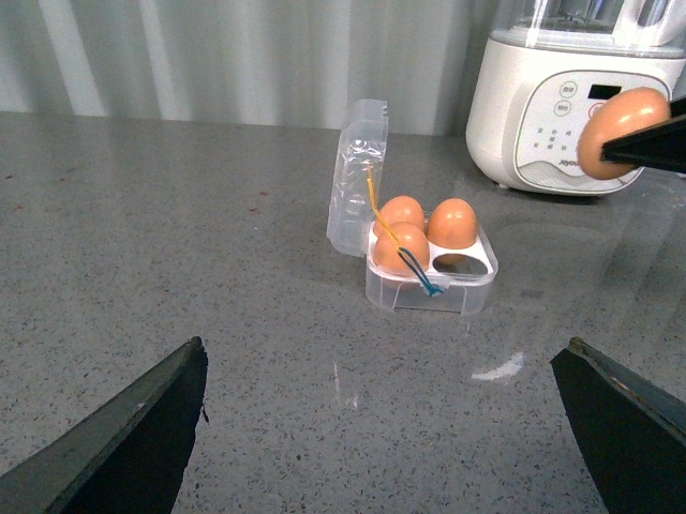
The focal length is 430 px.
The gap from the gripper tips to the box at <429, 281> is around twenty-two centimetres.
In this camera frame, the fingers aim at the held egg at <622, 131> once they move up.
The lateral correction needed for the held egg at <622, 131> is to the right.
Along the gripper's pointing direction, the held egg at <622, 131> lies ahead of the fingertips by seventeen centimetres.
